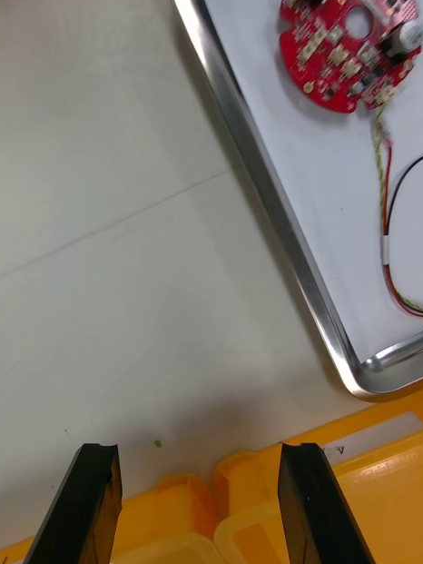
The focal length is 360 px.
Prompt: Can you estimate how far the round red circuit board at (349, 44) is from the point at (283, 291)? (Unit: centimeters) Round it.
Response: 17 centimeters

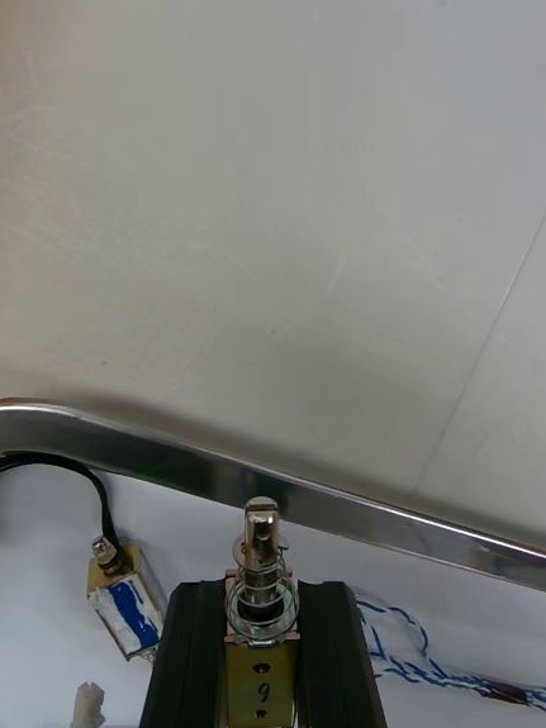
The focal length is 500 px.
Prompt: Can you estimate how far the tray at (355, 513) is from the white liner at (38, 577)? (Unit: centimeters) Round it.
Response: 10 centimeters

